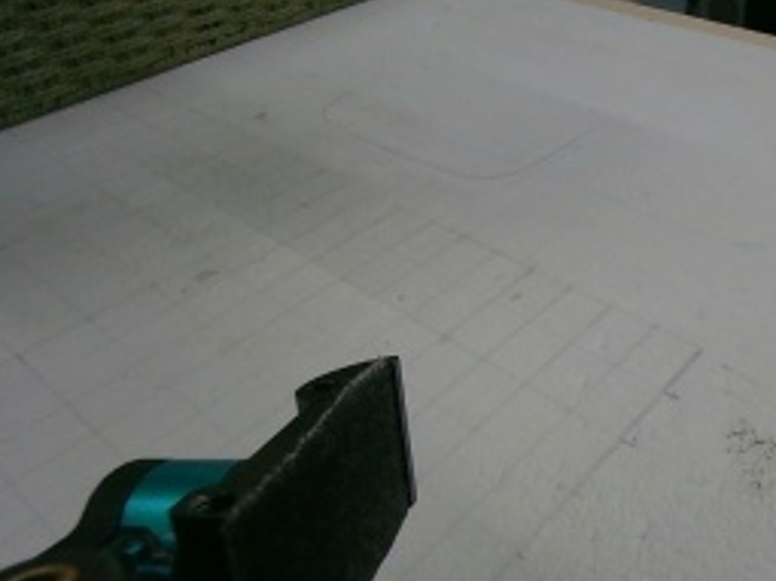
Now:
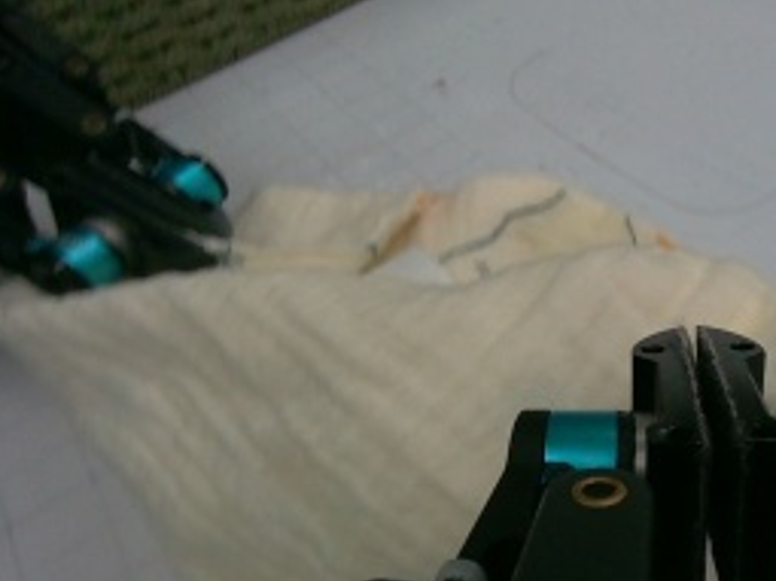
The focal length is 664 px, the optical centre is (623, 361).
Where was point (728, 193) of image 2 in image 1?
[501, 165]
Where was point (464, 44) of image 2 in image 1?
[280, 90]
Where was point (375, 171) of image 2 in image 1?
[206, 175]
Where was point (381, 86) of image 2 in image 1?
[207, 120]
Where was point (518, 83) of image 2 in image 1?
[330, 112]
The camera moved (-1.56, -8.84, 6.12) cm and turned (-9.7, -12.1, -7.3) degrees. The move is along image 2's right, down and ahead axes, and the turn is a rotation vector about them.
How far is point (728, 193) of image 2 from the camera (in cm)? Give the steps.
Same point in image 1: (501, 165)
Lens distortion: small
With the camera's turn undone = (501, 165) rotated by (9.7, 12.1, 7.3) degrees = (674, 33)
Disparity in y = 33 − 193 = -160 px
Pixels from centre = 33 − 361 = -328 px
Depth = (focal length × move down − pixels from centre × move ahead) ÷ disparity = (664 × (-8.84) − (-328) × 6.12) ÷ (-160) = (-5869.76 − (-2007.36)) ÷ (-160) = -3862.4 ÷ (-160) = 24.1 cm
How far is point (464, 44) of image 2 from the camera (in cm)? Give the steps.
Same point in image 1: (280, 90)
Lens distortion: small
With the camera's turn undone = (280, 90) rotated by (9.7, 12.1, 7.3) degrees = (464, -58)
Disparity in y = -58 − 44 = -102 px
Pixels from centre = -58 − 361 = -419 px
Depth = (focal length × move down − pixels from centre × move ahead) ÷ disparity = (664 × (-8.84) − (-419) × 6.12) ÷ (-102) = (-5869.76 − (-2564.28)) ÷ (-102) = -3305.48 ÷ (-102) = 32.4 cm
